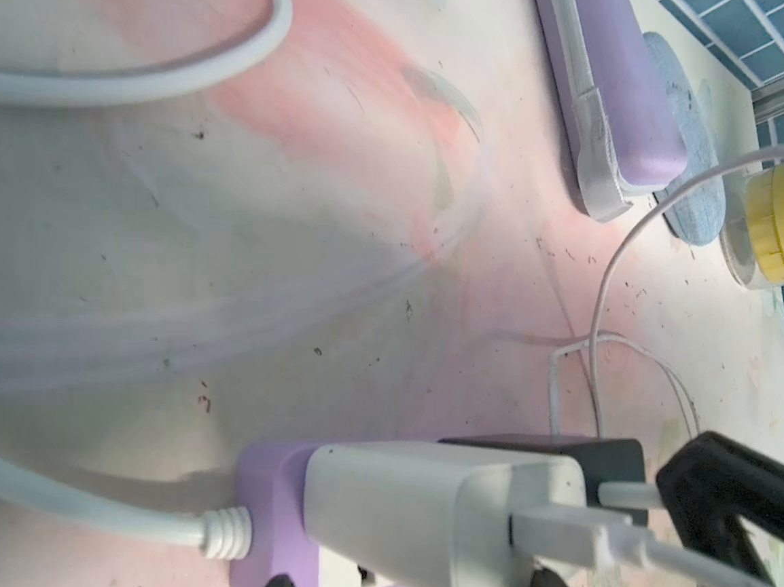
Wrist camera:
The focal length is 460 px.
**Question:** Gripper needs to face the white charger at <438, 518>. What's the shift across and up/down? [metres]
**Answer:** 0.005m right, 0.014m up

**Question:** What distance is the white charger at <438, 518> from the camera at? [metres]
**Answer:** 0.090m

